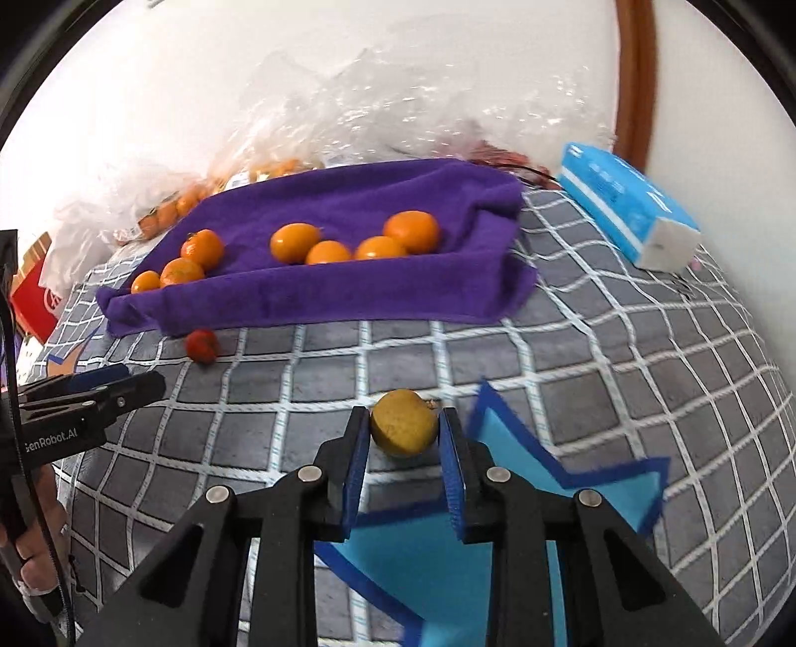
Which way does the yellow-green fruit near 402,418 need to move relative to the camera to reach the blue tissue pack near 642,221, farther or closer?

farther

Measured against the blue tissue pack near 642,221, does the yellow-green fruit near 402,418 sit left or right in the frame?

left

At a 0.01 metres opening, is the yellow-green fruit near 402,418 narrow enough for the gripper fingers?

no

Which way in the image, up or down, should the robot move the yellow-green fruit near 402,418 to put it at the blue tissue pack near 642,221?

up

